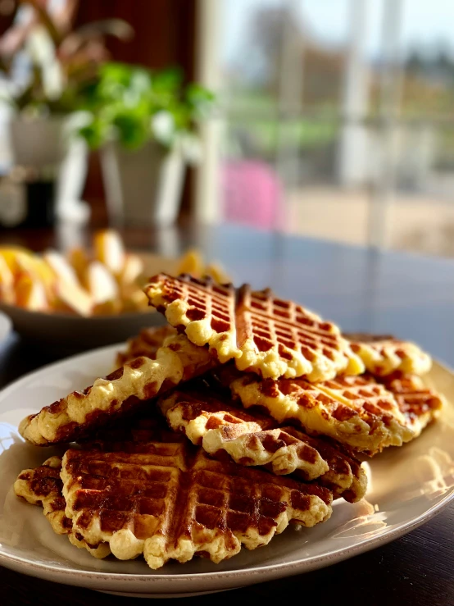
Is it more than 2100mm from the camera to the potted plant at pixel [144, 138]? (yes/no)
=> No
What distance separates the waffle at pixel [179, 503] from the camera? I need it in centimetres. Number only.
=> 53.9
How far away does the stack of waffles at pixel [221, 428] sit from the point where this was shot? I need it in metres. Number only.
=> 0.536
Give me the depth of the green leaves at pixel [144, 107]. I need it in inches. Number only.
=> 50.8
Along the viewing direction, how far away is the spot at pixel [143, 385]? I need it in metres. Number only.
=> 0.548
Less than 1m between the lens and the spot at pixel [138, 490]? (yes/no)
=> Yes
